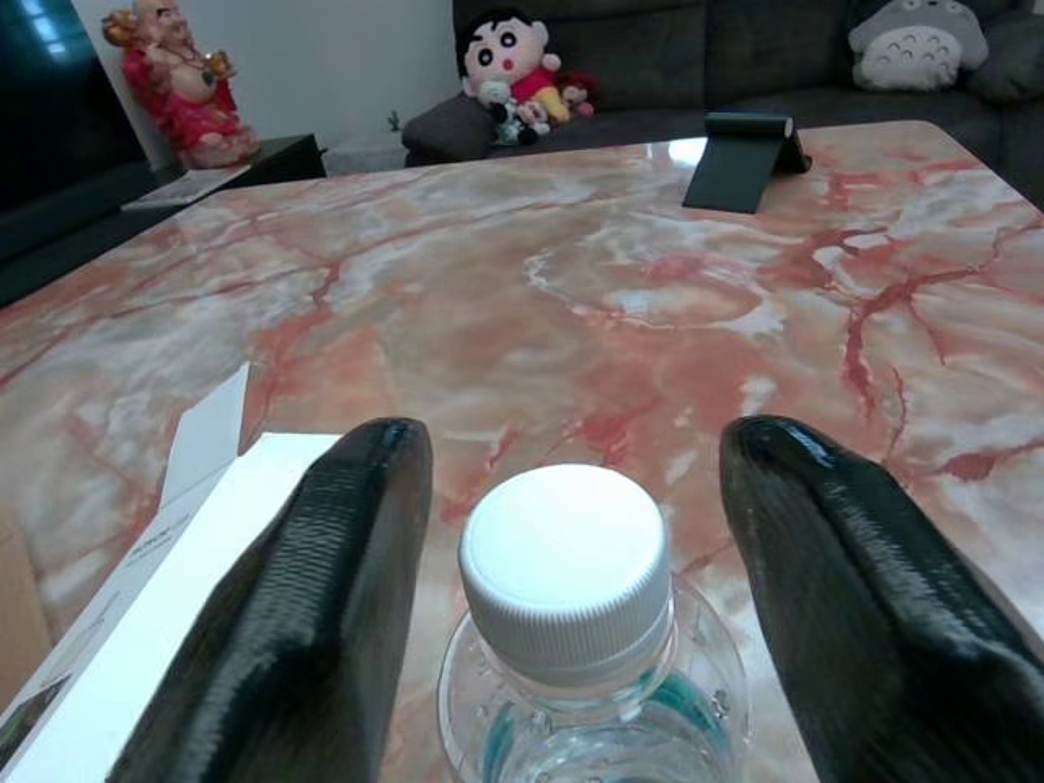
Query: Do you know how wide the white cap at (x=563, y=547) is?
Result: 26 mm
